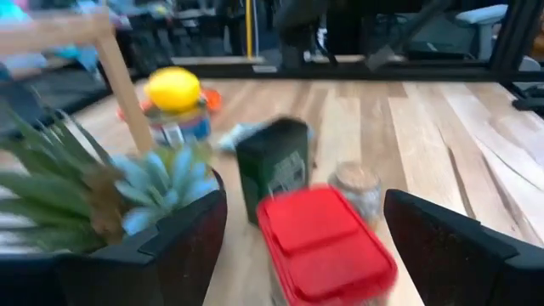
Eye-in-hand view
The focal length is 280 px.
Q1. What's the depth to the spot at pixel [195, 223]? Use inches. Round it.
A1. It's roughly 3 inches from the lens.

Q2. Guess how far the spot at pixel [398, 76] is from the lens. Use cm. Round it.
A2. I'd say 53 centimeters.

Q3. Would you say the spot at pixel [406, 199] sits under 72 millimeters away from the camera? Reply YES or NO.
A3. NO.

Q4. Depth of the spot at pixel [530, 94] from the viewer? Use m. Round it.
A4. Roughly 0.43 meters from the viewpoint.

